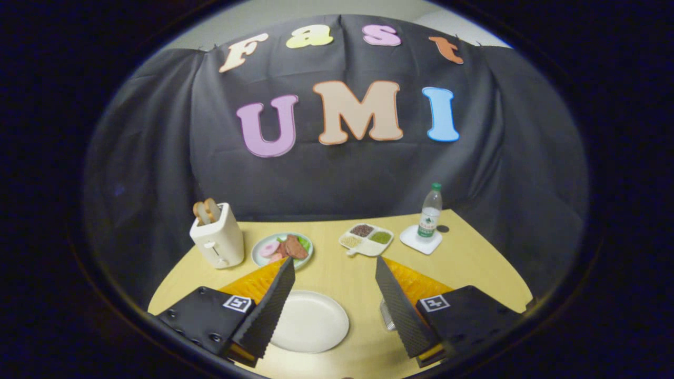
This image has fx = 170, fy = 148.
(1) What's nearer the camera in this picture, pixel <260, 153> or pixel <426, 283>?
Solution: Pixel <426, 283> is in front.
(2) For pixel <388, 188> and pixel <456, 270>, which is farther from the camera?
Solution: Pixel <388, 188> is the farther one.
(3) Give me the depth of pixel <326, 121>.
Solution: The depth is 698mm.
